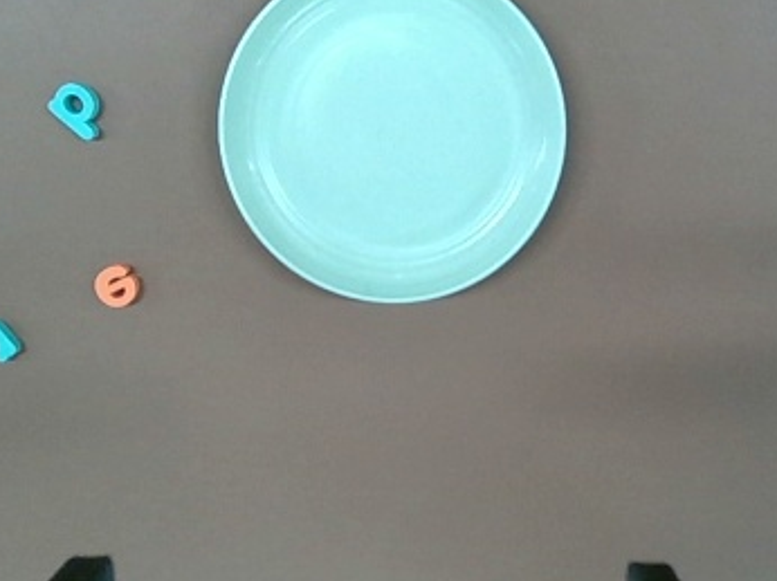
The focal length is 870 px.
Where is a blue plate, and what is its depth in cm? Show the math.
Pixel: (394, 117)
Opposite edges: (218, 128), (564, 128)
Span in pixels = 564 - 218 = 346 px
True span ≈ 19.7 cm
Depth = focal length * true span / span in pixels = 870 * 19.7 / 346 = 49.5 cm
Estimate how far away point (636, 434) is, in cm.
56.3
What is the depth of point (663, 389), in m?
0.555
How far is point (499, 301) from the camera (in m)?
0.543
